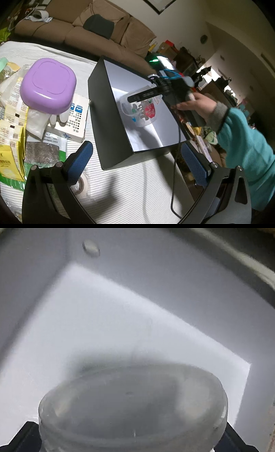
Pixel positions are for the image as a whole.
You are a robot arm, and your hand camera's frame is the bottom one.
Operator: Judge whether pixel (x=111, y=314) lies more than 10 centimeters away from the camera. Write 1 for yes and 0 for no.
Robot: 1
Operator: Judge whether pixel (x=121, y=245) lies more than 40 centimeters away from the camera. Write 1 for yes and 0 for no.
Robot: 0
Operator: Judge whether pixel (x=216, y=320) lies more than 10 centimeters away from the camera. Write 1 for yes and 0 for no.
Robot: 1
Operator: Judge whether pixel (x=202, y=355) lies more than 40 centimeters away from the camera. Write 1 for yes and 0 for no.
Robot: 0
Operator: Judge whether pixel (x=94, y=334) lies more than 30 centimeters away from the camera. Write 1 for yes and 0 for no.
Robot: 0
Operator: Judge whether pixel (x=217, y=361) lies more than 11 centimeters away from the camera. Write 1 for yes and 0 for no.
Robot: 1
